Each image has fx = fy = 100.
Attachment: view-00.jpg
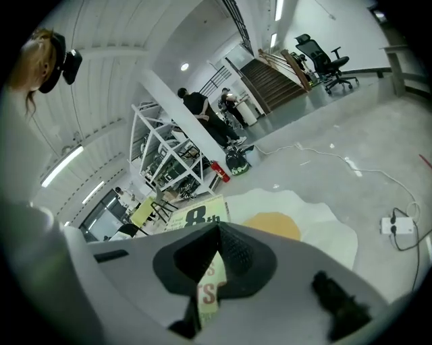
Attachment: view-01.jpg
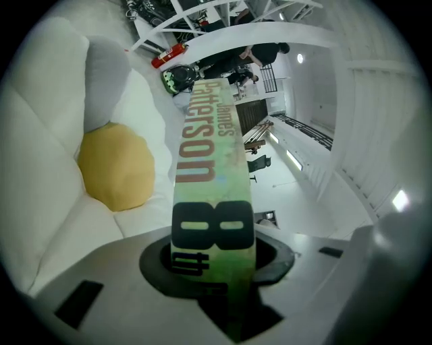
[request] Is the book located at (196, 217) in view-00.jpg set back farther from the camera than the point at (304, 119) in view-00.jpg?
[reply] no
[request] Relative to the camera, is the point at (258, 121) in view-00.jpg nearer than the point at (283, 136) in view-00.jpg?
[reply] no
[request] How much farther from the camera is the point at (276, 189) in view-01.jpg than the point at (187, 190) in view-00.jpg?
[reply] 1.15 meters
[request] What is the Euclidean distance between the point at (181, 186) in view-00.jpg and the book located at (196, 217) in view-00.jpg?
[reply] 2.38 meters
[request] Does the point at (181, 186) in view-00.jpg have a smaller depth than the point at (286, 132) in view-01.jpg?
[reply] yes
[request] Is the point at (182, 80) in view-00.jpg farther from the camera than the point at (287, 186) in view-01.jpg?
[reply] yes
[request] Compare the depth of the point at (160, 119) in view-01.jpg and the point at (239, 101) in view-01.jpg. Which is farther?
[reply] the point at (239, 101) in view-01.jpg
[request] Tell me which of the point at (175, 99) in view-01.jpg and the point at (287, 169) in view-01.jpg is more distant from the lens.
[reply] the point at (287, 169) in view-01.jpg
